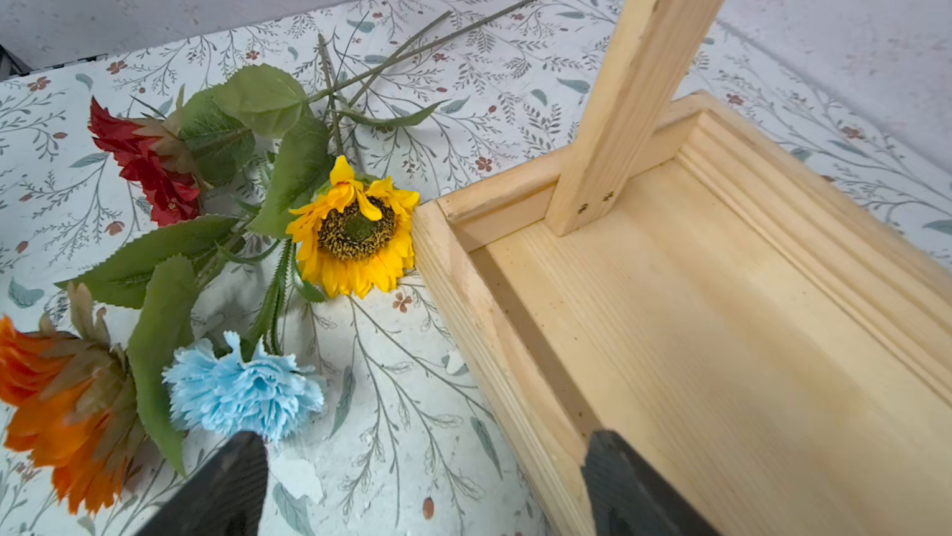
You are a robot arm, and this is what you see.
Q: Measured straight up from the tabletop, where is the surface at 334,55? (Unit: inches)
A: 0.0
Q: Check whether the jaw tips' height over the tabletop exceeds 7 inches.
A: no
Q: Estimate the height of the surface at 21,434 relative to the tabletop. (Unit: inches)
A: 2.7
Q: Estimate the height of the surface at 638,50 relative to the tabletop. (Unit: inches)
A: 5.4
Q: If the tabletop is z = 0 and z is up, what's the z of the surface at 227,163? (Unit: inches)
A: 1.4
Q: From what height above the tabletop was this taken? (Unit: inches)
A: 9.4
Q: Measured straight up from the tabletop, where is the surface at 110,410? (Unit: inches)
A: 2.2
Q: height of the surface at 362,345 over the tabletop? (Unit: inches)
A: 0.0
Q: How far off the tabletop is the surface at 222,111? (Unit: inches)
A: 1.8
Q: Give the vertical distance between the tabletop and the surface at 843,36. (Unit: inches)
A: 1.0
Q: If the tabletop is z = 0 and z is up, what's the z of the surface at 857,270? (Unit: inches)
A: 1.1
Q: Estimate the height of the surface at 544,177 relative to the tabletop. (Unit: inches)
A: 1.9
